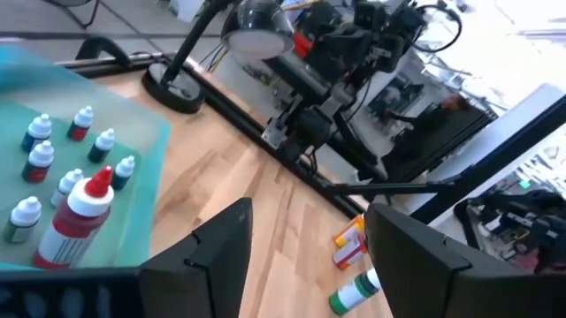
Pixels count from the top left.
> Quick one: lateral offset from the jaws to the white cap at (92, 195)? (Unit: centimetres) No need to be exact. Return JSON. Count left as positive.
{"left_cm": 15}
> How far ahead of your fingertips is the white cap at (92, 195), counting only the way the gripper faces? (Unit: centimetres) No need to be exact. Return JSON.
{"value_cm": 9}
